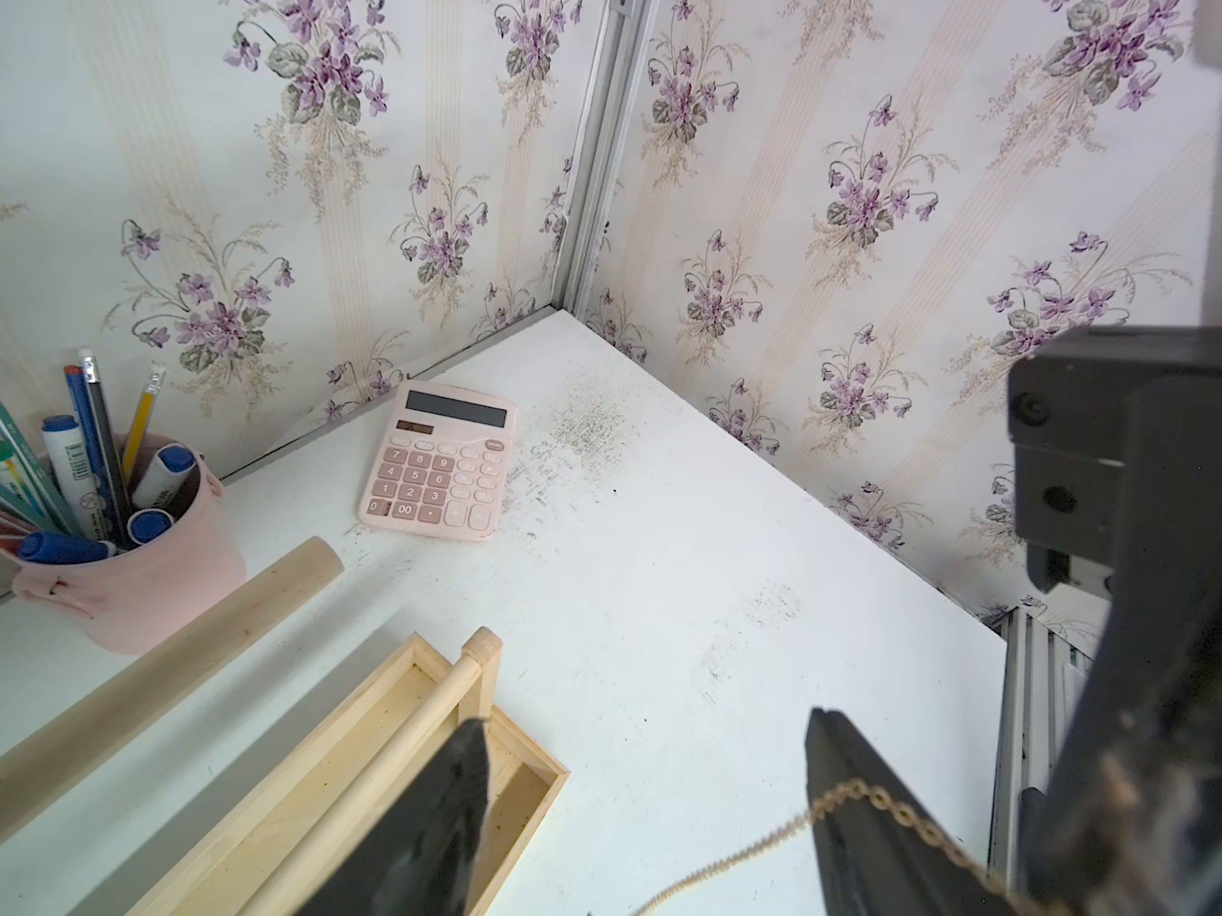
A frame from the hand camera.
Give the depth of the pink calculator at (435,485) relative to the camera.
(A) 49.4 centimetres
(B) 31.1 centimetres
A
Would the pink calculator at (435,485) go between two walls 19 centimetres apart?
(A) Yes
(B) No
A
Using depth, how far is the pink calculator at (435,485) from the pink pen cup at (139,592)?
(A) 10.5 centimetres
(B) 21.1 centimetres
B
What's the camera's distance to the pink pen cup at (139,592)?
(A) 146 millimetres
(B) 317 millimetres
B
